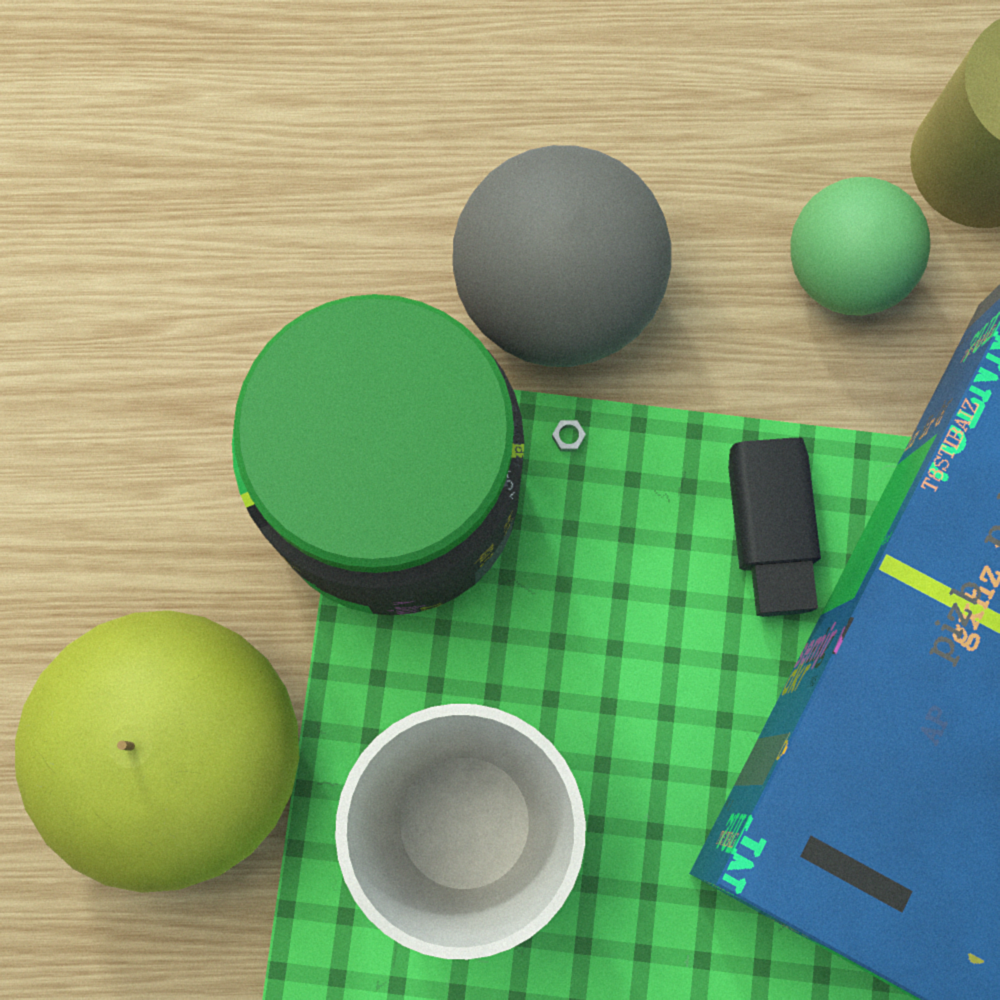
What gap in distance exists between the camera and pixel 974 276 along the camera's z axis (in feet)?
1.744

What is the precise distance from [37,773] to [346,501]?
0.118m

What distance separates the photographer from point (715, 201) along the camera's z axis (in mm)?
536

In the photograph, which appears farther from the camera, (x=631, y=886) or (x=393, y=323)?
(x=631, y=886)

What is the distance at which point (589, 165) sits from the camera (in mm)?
470

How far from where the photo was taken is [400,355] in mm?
423

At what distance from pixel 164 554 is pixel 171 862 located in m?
0.117

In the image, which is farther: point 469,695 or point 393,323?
point 469,695

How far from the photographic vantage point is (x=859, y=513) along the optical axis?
0.513 metres

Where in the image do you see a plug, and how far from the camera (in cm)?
(775,523), 49.6 cm

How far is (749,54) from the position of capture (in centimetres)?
54.6

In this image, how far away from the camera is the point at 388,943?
1.595 feet

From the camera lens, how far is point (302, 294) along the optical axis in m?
0.528

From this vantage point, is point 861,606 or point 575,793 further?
point 861,606

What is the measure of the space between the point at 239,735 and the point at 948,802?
0.667 ft

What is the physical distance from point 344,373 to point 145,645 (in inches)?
3.85

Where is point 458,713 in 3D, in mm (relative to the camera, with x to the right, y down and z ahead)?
(-11, 58, 417)

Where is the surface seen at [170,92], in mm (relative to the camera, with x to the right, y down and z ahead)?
(-117, -144, 541)
